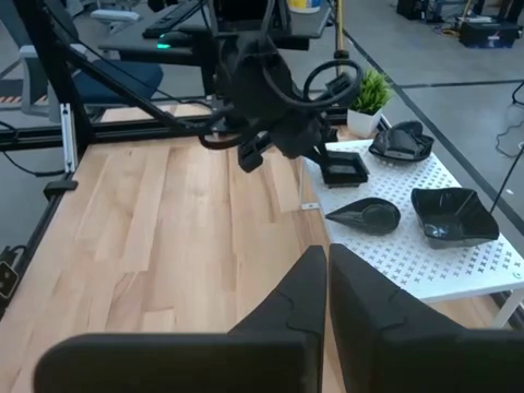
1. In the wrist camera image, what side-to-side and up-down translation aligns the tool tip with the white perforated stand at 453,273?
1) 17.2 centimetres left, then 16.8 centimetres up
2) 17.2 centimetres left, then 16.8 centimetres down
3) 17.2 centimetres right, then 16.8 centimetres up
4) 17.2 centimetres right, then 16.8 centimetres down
4
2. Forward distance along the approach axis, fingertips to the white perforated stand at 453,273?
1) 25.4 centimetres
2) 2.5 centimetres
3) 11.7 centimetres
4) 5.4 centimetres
1
